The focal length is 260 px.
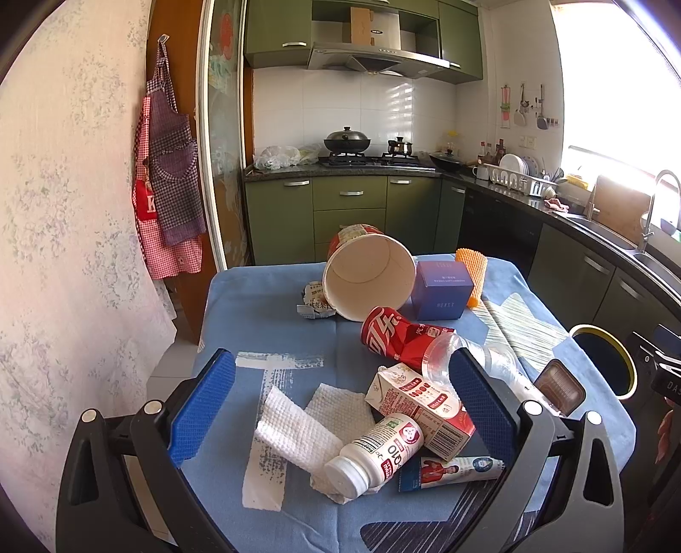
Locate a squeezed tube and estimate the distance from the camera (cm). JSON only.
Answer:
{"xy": [451, 468], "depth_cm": 17.0}

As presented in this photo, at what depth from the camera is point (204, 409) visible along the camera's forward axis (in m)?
0.077

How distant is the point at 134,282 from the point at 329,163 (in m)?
1.393

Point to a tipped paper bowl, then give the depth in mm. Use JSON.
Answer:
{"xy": [366, 277], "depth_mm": 431}

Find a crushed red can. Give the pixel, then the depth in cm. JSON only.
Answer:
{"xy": [396, 340], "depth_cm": 28.3}

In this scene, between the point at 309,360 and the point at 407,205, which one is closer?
the point at 309,360

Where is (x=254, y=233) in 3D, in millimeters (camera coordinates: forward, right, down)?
(1552, -516, -292)

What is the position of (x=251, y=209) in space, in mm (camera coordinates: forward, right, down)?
(1476, -520, -423)

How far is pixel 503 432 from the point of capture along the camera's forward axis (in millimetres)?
59

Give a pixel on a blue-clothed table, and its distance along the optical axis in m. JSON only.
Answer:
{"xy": [264, 306], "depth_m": 0.414}

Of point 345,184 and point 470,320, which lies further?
point 345,184

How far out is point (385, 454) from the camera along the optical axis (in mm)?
168

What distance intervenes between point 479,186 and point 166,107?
4.971 feet

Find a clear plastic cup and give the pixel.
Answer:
(443,357)

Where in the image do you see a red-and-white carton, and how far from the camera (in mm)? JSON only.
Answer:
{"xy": [422, 404], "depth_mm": 203}

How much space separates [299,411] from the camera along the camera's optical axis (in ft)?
0.751

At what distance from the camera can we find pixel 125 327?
2.197 ft

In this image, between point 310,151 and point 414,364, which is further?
point 310,151

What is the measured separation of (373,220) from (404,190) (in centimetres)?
28.7

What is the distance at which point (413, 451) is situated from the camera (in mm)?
180

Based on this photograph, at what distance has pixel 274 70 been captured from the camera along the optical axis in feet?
4.750

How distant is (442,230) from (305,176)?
96.6 cm

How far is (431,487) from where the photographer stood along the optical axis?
171 millimetres
